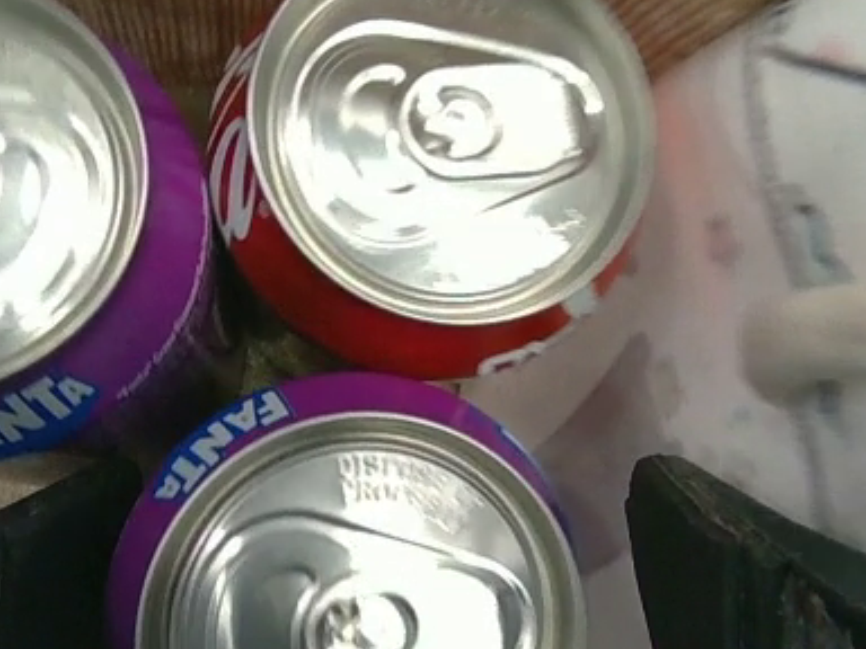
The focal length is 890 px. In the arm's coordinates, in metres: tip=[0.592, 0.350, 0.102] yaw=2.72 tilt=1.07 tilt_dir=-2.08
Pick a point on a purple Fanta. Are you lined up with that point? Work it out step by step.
Purple Fanta: at (355, 636)
Going straight down, the gripper lands at: (386, 471)
Offset right in the picture ≈ -0.009 m
Offset up in the picture ≈ -0.022 m
Picture right, in the arm's axes = (cos(yaw), sin(yaw)) = (cos(2.72), sin(2.72)) = (-0.912, 0.409)
Picture up, in the arm's axes = (-sin(yaw), cos(yaw)) = (-0.409, -0.912)
Move = offset right × picture right + offset up × picture up = -0.009 × (-0.912, 0.409) + (-0.022) × (-0.409, -0.912) = (0.017, 0.016) m
Goal = tip + move = (0.592, 0.350) + (0.017, 0.016) = (0.609, 0.366) m
Distance to move = √(0.017² + 0.016²) = 0.023 m
Lined up (within 0.02 m)? 0.023 ≥ 0.02, so no
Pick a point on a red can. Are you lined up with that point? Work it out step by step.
Red can: at (445, 127)
Going straight down, the gripper lands at: (386, 471)
Offset right in the picture ≈ 0.003 m
Offset up in the picture ≈ 0.042 m
Picture right, in the arm's axes = (cos(yaw), sin(yaw)) = (cos(2.72), sin(2.72)) = (-0.912, 0.409)
Picture up, in the arm's axes = (-sin(yaw), cos(yaw)) = (-0.409, -0.912)
Move = offset right × picture right + offset up × picture up = 0.003 × (-0.912, 0.409) + 0.042 × (-0.409, -0.912) = (-0.020, -0.037) m
Goal = tip + move = (0.592, 0.350) + (-0.020, -0.037) = (0.572, 0.313) m
Distance to move = √((-0.020)² + (-0.037)²) = 0.042 m
Lined up (within 0.02 m)? 0.042 ≥ 0.02, so no
